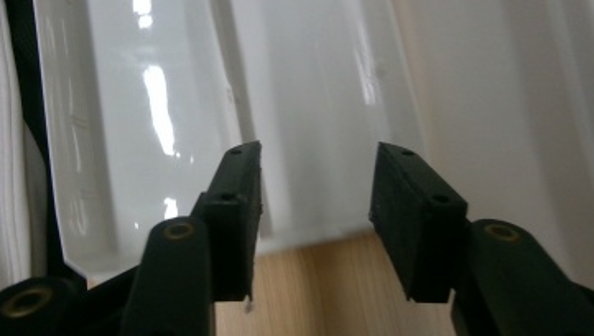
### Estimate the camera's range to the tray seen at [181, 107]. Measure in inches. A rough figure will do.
Around 7in.

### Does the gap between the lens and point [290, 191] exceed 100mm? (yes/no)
Yes.

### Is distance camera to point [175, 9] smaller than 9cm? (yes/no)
No.

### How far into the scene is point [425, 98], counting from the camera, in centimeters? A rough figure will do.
Maybe 20cm.

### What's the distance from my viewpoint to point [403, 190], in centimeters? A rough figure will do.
Looks like 8cm.

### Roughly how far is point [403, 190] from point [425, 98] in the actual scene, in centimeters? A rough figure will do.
It's about 14cm.

